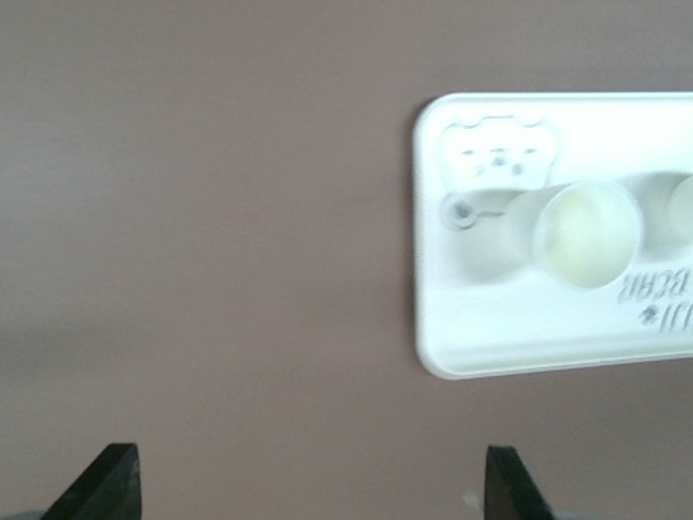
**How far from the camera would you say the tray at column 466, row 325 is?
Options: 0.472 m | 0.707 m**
0.472 m

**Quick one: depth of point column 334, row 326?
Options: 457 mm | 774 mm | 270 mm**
457 mm

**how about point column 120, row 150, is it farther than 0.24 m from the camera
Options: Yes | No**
Yes

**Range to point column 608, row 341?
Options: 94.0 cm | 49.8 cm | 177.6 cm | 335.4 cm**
49.8 cm

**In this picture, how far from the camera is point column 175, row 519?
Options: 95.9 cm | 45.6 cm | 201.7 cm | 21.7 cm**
45.6 cm

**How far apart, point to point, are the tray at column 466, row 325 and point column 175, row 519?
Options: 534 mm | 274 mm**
274 mm

